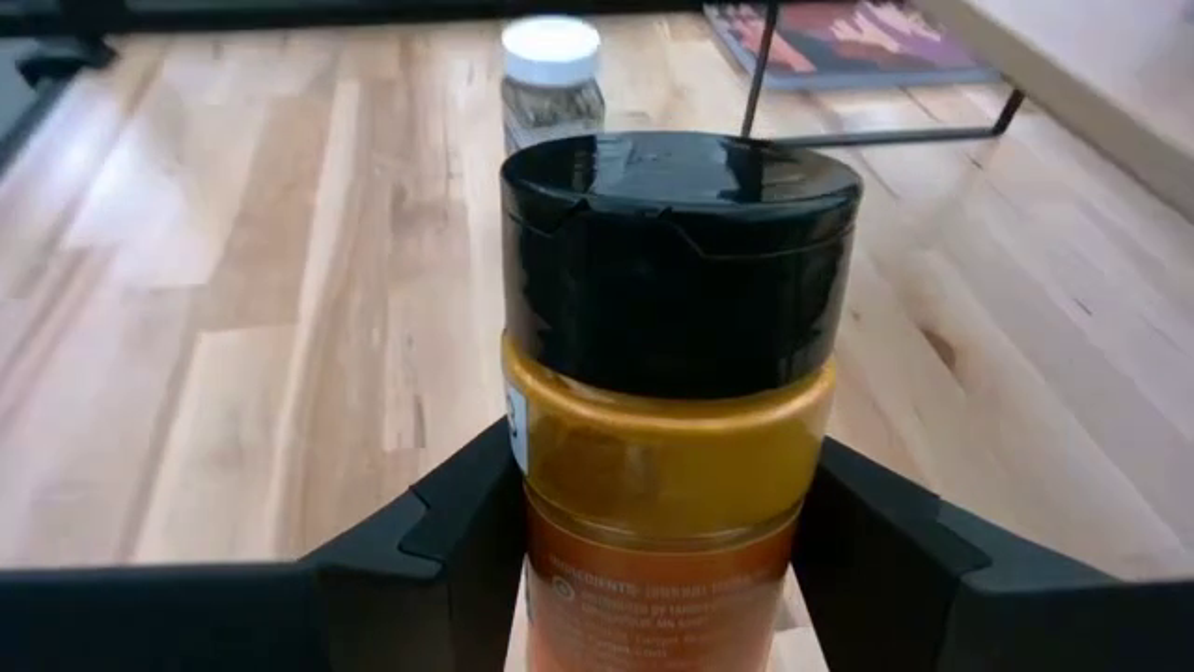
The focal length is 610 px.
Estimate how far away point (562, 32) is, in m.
0.272
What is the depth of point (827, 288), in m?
0.067
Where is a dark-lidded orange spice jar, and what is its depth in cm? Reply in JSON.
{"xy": [678, 232], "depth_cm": 5.8}
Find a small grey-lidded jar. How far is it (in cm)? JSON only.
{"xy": [553, 103], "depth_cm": 27.3}
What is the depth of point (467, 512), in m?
0.069
